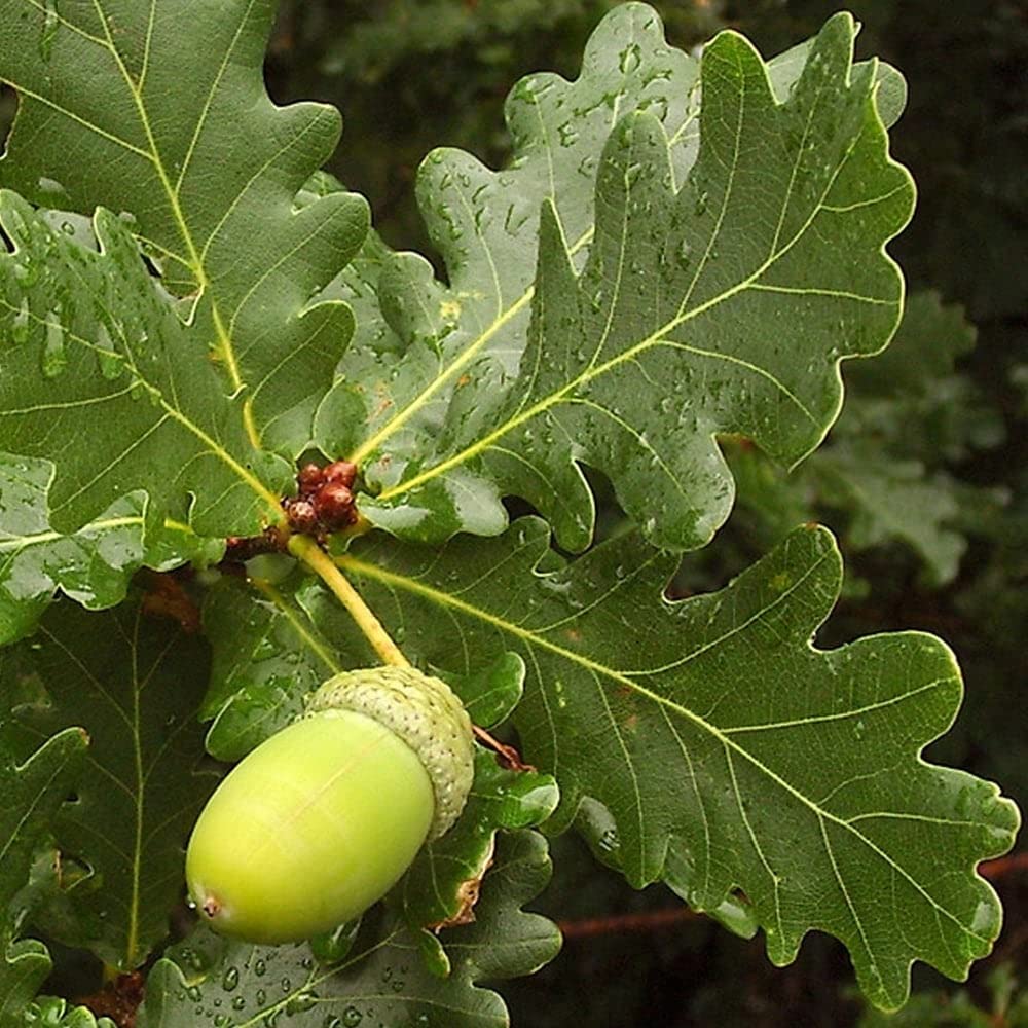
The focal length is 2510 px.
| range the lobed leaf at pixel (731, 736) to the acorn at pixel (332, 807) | 5 cm. |
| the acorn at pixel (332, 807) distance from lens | 22 cm. |
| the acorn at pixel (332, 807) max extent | 3 cm. |
